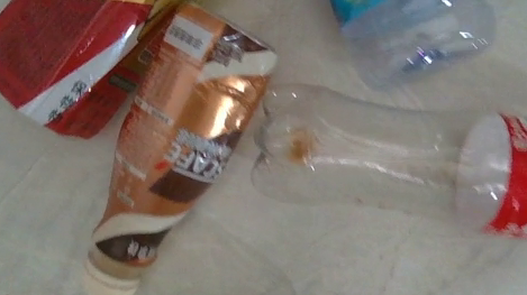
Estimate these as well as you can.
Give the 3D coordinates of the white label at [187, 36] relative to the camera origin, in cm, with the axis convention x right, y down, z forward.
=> (-3.8, -5.8, 20.4)
